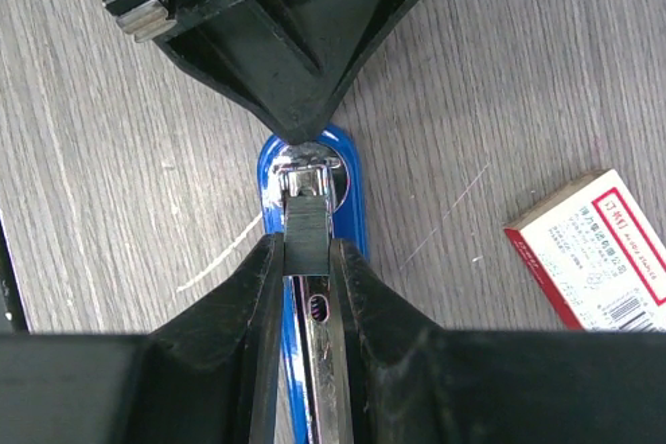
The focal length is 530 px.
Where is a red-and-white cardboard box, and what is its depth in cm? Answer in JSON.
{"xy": [607, 273], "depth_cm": 17.5}
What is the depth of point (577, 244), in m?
0.17
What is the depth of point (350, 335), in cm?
7.8
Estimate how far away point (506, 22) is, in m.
0.19
